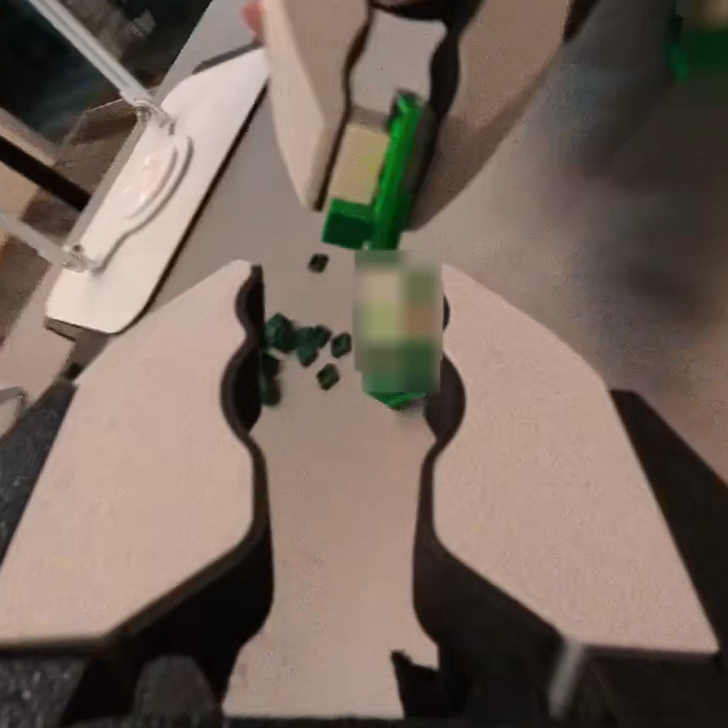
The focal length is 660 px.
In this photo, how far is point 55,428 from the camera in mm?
85

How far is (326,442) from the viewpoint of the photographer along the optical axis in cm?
24.3

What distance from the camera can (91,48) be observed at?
440mm

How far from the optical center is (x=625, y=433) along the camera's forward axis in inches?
3.51

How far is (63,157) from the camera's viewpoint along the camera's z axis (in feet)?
11.44

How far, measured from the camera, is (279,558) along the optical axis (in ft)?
0.76
